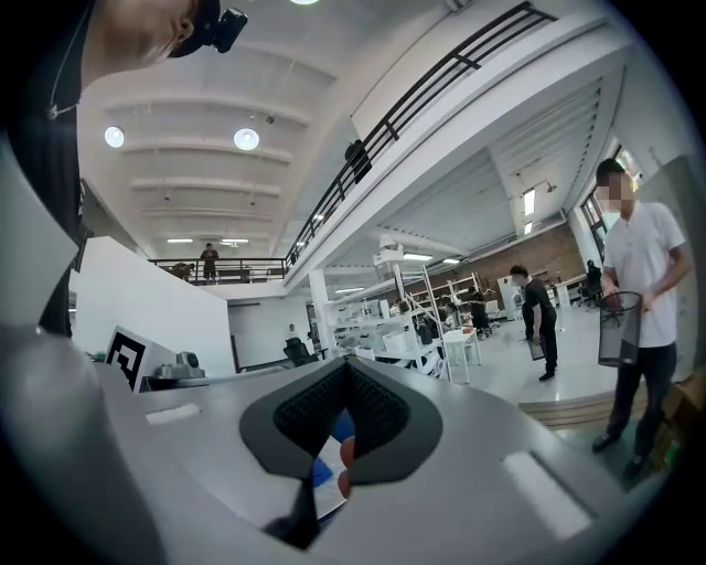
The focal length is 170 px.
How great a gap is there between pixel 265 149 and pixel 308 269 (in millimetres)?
3864

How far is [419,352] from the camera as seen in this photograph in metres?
1.53

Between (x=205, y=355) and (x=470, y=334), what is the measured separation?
16.134 feet

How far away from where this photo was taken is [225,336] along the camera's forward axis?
2.86 m

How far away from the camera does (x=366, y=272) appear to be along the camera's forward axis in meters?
4.82

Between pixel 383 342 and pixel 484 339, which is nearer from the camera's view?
pixel 383 342

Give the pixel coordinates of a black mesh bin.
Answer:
(618, 328)

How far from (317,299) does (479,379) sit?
10.600 ft

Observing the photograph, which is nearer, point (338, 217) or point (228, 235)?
point (338, 217)

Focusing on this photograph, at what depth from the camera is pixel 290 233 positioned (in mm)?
7363

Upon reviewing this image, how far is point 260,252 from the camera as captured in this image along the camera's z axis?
822.1cm

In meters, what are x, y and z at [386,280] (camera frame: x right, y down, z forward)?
(0.421, 0.031, 1.900)

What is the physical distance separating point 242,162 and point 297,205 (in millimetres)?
2296

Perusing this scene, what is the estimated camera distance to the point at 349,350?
7.942 ft

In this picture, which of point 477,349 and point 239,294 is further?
point 239,294

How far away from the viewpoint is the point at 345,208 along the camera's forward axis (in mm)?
2104

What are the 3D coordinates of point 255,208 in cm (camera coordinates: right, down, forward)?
(-377.6, -279.7, 584.8)

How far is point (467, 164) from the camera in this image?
146.6cm
